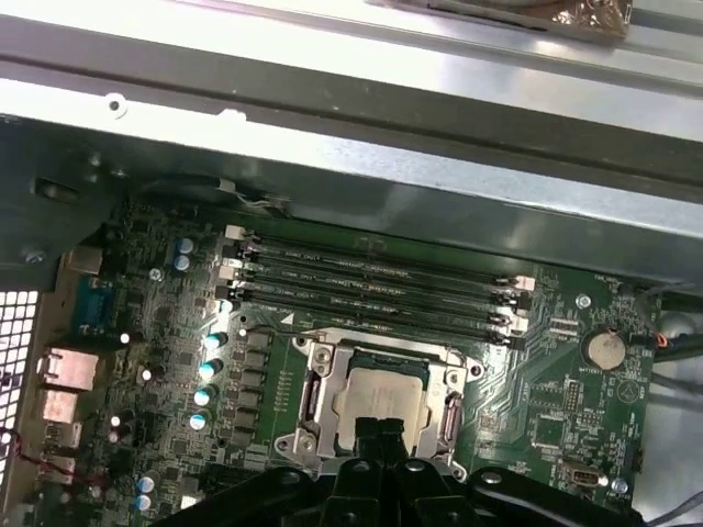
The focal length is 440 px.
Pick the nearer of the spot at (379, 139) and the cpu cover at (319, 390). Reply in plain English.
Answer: The closer one is the spot at (379, 139).
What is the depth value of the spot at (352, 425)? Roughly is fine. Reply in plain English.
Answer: I'd estimate 22 centimeters.
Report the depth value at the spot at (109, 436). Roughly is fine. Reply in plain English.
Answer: 22 centimeters.
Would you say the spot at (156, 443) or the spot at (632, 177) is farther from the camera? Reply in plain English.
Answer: The spot at (156, 443) lies farther out.
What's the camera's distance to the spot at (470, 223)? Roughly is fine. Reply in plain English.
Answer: 17 centimeters or so.
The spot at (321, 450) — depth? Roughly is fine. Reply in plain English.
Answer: Maybe 22 centimeters.
